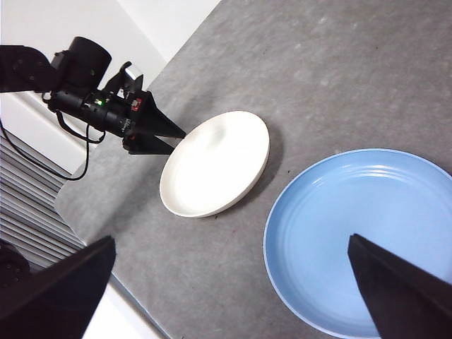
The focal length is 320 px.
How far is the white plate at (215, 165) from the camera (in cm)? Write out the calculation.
Actual size ≈ 19.3 cm
Edge pixels: (170, 211), (261, 120)
Apparent size = √((261 − 170)² + (211 − 120)²) = 129 px
Distance = focal length × actual size / apparent size = 320 × 19.3 / 129 = 47.9 cm
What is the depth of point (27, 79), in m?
0.400
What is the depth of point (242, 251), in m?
0.400
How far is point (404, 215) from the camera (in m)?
0.320
